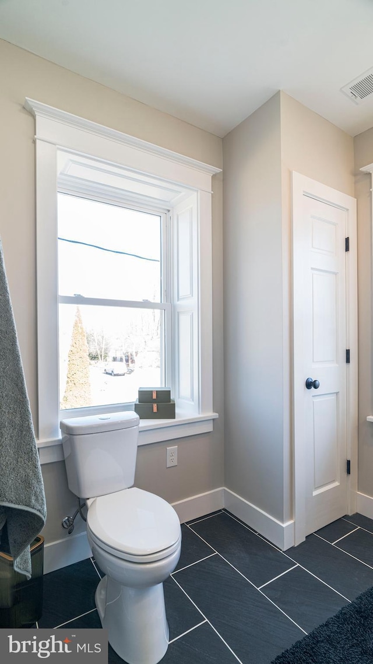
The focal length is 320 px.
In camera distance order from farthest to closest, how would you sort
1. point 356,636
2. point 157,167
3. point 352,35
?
point 157,167 > point 352,35 > point 356,636

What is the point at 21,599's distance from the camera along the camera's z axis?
127cm

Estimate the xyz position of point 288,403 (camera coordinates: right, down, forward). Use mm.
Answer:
(572, 401, 1812)

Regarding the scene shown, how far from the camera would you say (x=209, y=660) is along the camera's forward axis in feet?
3.84

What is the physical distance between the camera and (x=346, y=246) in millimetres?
2150

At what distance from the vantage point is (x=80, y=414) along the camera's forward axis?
6.27 ft

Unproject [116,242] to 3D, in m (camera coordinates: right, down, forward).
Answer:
(-0.47, -0.59, 2.15)

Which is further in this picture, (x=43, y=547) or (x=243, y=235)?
(x=243, y=235)

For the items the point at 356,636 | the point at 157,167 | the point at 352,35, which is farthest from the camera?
the point at 157,167

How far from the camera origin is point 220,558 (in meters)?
1.71

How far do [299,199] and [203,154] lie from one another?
74 cm

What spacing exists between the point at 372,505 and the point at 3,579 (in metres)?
2.10

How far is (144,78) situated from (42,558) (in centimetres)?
236

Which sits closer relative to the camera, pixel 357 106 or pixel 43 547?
pixel 43 547

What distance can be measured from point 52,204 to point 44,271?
339 mm

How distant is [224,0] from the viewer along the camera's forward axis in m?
1.32

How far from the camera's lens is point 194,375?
216 centimetres

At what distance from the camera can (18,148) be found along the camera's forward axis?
1534 millimetres

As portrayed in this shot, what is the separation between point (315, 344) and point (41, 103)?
193 cm

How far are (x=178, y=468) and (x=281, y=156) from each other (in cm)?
193

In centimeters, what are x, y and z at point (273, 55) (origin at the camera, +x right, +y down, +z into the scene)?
(43, -136, 159)

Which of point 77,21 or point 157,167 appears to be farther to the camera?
point 157,167

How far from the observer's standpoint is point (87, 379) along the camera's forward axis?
1.98 m
